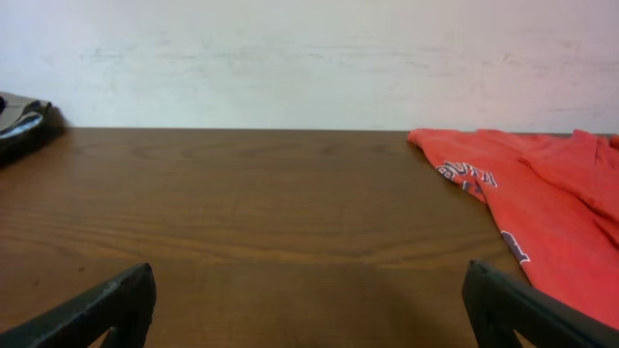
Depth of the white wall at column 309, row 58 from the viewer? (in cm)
Roughly 55.1 cm.
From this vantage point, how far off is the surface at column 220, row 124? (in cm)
Roughly 62.3 cm.
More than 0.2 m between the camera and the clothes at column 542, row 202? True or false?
True.
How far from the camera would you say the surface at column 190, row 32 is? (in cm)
Roughly 54.3 cm.
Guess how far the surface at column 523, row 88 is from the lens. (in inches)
Roughly 21.7 in.
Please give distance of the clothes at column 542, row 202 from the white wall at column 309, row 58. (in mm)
Roughly 409 mm.
